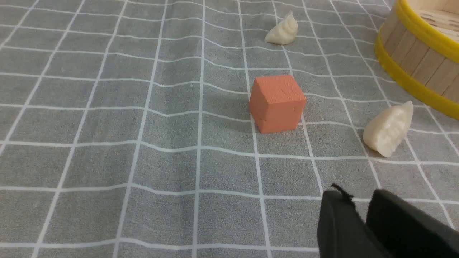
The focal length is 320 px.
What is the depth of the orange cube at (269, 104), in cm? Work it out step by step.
Real span: about 5.3 cm
Opposite edges: (248, 106), (306, 101)
Span in pixels = sqrt((306 - 248)^2 + (106 - 101)^2) = 58 px
Distance from the camera = focal length * real span / span in pixels = 320 * 5.3 / 58 = 29.2 cm
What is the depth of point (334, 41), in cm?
41.3
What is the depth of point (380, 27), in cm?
42.3
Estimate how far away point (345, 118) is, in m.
0.314
